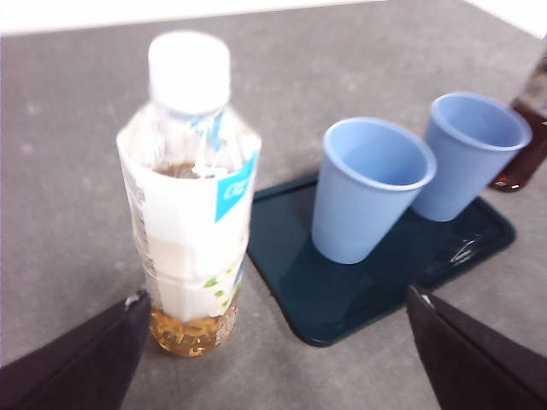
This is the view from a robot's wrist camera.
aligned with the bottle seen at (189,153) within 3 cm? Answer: no
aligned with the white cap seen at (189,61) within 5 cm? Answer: no
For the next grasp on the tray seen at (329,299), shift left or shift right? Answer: right
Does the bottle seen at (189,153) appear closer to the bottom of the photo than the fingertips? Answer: no
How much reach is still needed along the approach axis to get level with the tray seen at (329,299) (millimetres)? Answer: 167 mm
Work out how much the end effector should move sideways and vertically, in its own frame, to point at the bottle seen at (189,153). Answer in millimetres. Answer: left 38 mm, up 36 mm
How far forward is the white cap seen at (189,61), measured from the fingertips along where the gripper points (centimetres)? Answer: 4.4 cm
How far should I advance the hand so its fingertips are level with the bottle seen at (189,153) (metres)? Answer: 0.050 m
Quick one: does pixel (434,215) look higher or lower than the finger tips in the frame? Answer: higher
